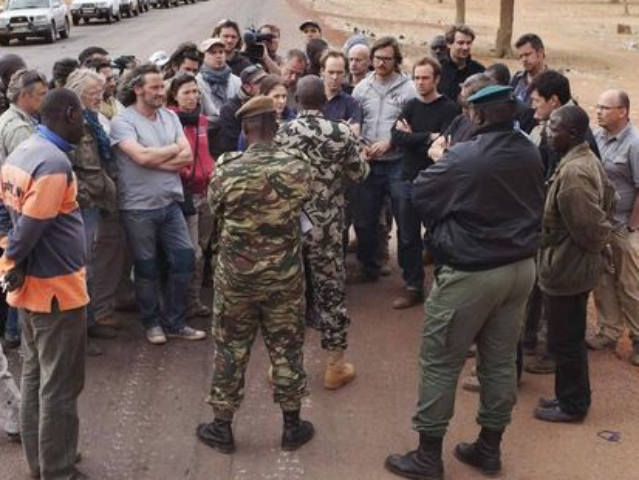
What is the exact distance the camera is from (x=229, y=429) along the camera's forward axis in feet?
14.1

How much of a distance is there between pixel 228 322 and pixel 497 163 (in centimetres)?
155

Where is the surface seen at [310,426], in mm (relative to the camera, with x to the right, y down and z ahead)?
(-53, 1012, 4446)

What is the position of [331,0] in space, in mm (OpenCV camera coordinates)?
(1016, -19800, 66282)

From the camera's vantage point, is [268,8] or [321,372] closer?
[321,372]

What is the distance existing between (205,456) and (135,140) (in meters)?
2.12

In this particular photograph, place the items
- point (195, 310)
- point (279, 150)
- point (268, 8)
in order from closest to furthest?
point (279, 150) → point (195, 310) → point (268, 8)

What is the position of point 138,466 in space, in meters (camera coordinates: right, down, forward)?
(-0.92, 1.15, 4.14)

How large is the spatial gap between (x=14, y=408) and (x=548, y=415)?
297 centimetres

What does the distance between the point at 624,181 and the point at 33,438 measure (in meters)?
3.91

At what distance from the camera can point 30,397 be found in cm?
383

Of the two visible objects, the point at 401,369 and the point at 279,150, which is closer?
the point at 279,150

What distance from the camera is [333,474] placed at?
4.12 metres

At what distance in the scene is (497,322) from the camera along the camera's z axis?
4.03 meters

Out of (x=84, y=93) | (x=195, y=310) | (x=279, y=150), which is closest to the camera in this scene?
(x=279, y=150)

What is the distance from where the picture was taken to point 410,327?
5.95 meters

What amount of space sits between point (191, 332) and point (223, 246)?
5.77 ft

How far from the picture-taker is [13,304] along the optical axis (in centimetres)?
364

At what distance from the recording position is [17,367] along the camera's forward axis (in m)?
5.17

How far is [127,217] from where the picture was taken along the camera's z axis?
17.7 ft

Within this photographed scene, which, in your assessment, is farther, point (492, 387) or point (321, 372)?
point (321, 372)

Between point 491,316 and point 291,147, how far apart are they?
1412 millimetres

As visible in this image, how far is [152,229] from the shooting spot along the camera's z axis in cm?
545
